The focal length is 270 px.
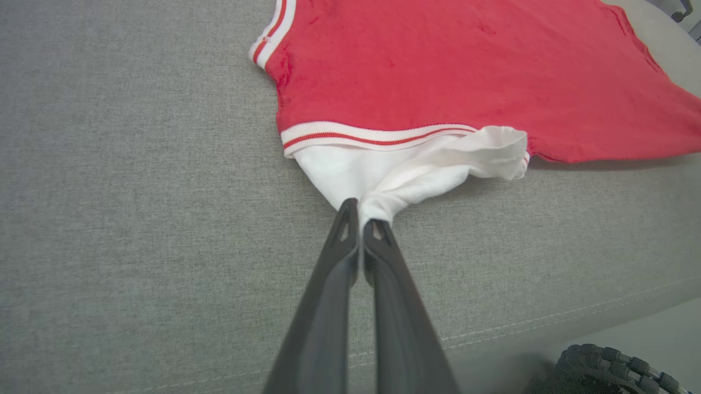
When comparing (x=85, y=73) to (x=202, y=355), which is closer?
(x=202, y=355)

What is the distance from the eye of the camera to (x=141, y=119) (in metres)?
0.16

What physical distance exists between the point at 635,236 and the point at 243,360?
299 mm

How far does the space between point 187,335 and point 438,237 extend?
0.15 metres

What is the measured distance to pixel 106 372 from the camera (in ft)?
0.41

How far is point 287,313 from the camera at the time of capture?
0.15 m

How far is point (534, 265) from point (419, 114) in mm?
133

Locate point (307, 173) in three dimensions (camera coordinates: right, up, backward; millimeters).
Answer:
(-26, 8, -158)

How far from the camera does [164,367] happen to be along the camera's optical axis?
129 millimetres

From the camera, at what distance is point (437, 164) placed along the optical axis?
148 mm

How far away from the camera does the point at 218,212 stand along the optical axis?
0.15 metres

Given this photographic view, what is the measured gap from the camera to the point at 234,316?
14.1cm

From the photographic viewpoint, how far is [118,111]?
160 millimetres

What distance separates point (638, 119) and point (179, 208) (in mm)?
398

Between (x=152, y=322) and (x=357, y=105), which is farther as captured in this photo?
(x=357, y=105)

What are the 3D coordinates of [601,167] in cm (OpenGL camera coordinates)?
(21.1, 1.6, -21.9)

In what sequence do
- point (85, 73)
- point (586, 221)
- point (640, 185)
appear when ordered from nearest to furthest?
point (85, 73), point (586, 221), point (640, 185)

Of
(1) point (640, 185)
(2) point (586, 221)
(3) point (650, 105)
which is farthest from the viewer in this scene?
(3) point (650, 105)

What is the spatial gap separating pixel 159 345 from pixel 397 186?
147 millimetres

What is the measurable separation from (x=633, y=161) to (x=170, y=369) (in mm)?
381

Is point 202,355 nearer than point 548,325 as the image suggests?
Yes

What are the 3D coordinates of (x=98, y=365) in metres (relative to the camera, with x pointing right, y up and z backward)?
(-0.126, -0.089, -0.124)

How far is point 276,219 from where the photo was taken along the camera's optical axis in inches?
6.20
